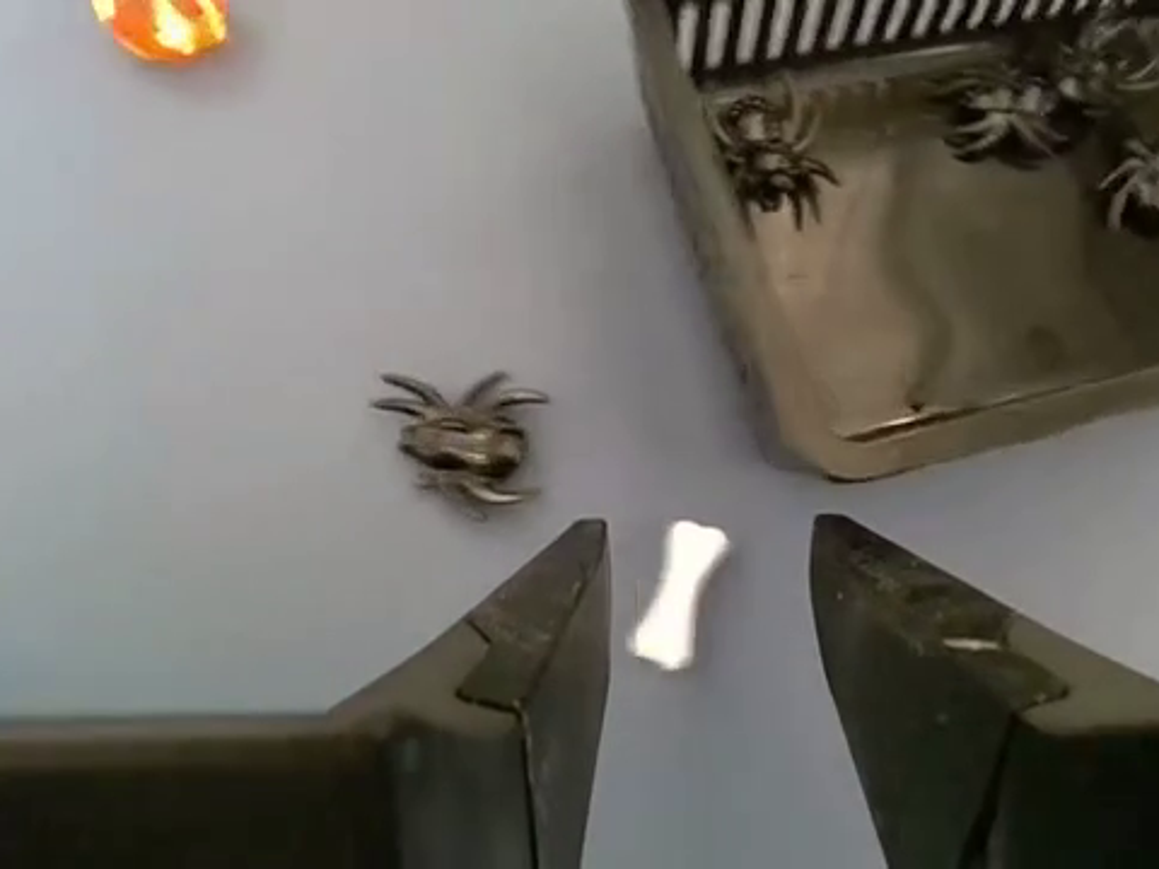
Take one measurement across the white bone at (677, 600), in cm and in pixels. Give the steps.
Real span ≈ 2.5 cm
Opposite edges: (656, 665), (702, 525)
Span in the image = sqrt((702 - 656)^2 + (665 - 525)^2) = 147 px
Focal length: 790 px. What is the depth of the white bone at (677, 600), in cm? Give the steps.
Distance from the camera = focal length * real span / span in the image = 790 * 2.5 / 147 = 13.4 cm
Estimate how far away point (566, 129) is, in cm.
16.9
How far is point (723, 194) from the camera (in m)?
0.10
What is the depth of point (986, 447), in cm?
9.5
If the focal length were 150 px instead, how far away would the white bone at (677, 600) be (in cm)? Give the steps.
Distance from the camera = focal length * real span / span in the image = 150 * 2.5 / 147 = 2.6 cm
